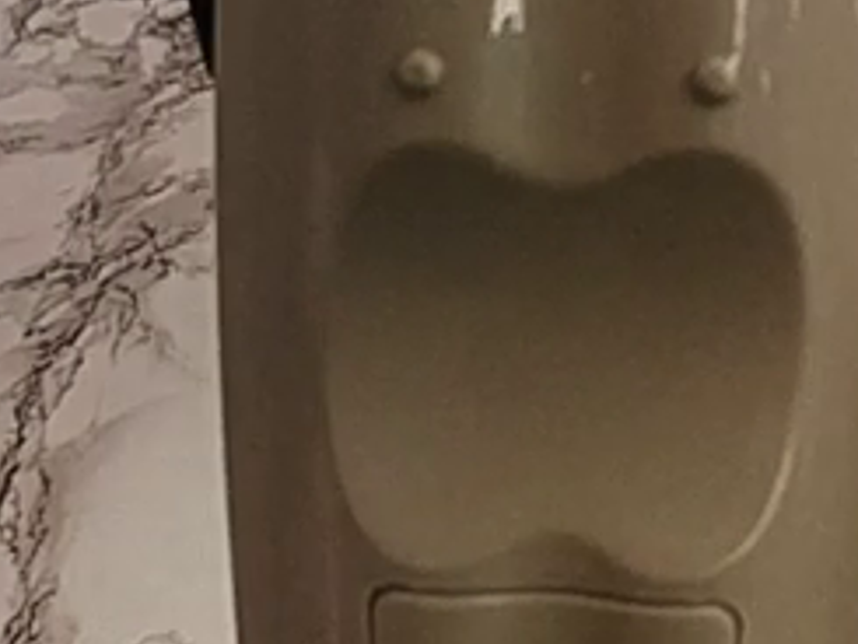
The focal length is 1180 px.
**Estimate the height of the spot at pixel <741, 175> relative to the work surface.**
It's 12.2 inches up.

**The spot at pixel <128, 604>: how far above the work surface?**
It's 0.0 inches up.

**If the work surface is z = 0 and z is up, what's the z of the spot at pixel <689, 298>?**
It's 11.9 inches up.

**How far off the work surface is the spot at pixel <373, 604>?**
Its height is 11.0 inches.

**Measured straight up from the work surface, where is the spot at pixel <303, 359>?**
It's 11.5 inches up.

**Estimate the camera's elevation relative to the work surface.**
The camera is at 13.8 inches.

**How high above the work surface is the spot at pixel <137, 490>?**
Its height is 0.0 inches.

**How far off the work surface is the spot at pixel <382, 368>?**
Its height is 11.6 inches.

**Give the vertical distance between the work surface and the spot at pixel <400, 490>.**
Its height is 11.3 inches.

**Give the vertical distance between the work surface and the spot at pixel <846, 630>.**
Its height is 11.2 inches.

